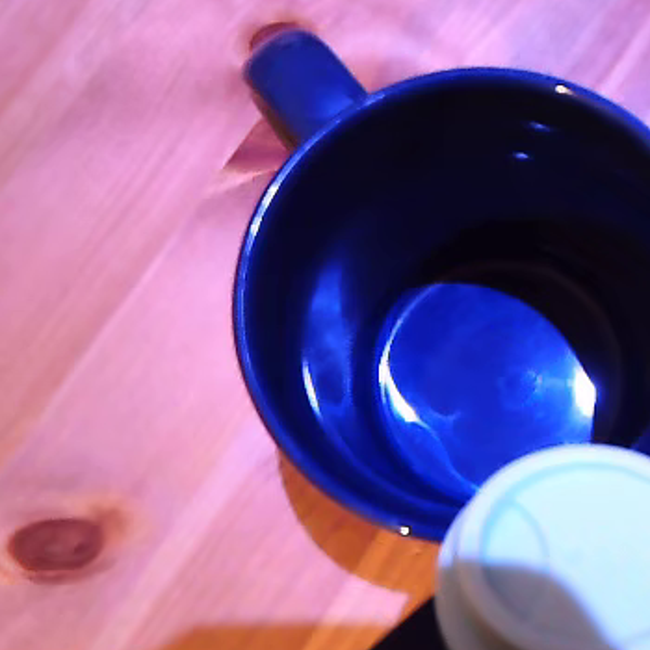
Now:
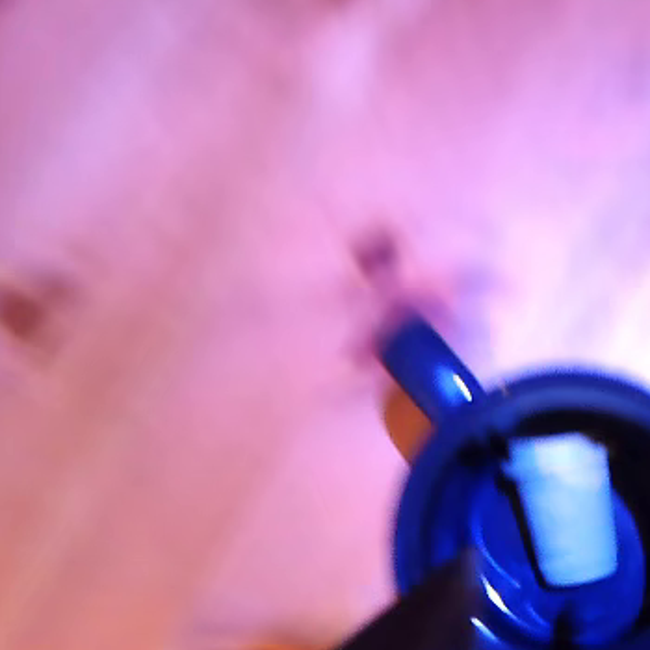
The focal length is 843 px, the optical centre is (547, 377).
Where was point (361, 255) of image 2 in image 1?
[254, 36]
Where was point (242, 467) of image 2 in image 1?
[92, 284]
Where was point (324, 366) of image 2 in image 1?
[202, 168]
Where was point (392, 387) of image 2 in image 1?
hidden
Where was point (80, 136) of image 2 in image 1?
out of view
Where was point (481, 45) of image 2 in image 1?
out of view
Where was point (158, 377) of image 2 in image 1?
out of view
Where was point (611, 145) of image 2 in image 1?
out of view
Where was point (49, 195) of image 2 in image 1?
out of view
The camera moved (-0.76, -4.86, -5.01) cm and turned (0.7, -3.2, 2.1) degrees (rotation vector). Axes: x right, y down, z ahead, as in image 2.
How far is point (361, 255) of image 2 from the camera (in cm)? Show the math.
In image 1: (254, 36)
Lens distortion: small
Without the rotation = (254, 36) rotated by (-0.7, 3.2, -2.1) degrees = (295, 64)
Parallax in y = 64 - 255 = -191 px
Pixels from centre = 64 - 377 = -313 px
Depth = (focal length · move down - pixels from centre · move ahead) / parallax = (843 · (-4.86) - (-313) · (-5.01)) / (-191) = (-4096.98 - 1568.13) / (-191) = -5665.11 / (-191) = 29.7 cm
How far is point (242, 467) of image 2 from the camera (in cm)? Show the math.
In image 1: (92, 284)
Lens distortion: small
Without the rotation = (92, 284) rotated by (-0.7, 3.2, -2.1) degrees = (149, 312)
Parallax in y = 312 - 467 = -155 px
Pixels from centre = 312 - 377 = -65 px
Depth = (focal length · move down - pixels from centre · move ahead) / parallax = (843 · (-4.86) - (-65) · (-5.01)) / (-155) = (-4096.98 - 325.65) / (-155) = -4422.63 / (-155) = 28.5 cm
